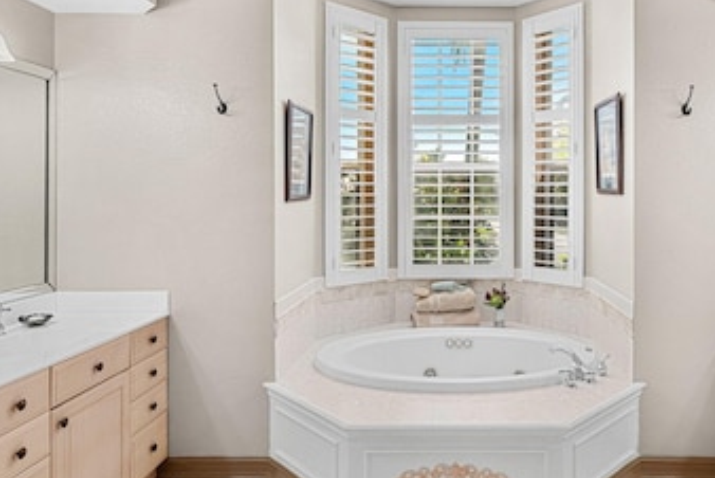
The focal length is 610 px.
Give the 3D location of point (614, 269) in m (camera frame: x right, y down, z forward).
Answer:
(1.35, 0.16, 3.02)

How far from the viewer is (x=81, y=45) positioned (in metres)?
3.09

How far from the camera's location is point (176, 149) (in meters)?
3.07

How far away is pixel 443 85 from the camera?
12.4ft

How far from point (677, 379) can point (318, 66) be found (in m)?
2.56

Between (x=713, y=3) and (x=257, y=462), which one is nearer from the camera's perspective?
(x=713, y=3)

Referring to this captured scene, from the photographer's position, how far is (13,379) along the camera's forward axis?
2161 millimetres

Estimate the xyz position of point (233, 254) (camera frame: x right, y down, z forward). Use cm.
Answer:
(-57, 7, 307)

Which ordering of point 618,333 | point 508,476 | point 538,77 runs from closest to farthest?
point 508,476 < point 618,333 < point 538,77

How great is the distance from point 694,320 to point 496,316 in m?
1.20

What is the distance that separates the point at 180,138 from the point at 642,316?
238cm

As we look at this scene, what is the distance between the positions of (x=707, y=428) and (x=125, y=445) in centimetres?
265

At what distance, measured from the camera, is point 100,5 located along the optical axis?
2.94m

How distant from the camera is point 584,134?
3.31 metres

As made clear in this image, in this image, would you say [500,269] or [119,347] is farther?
[500,269]

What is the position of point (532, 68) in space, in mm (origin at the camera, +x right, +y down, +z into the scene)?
(1100, -1068, 3604)

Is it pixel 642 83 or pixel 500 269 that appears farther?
pixel 500 269

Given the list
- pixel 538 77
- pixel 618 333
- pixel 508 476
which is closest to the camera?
pixel 508 476

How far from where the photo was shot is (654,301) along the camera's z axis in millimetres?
2764

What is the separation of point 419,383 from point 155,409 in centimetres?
125

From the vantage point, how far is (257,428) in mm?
3115

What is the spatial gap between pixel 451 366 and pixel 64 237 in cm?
211

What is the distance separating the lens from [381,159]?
382cm
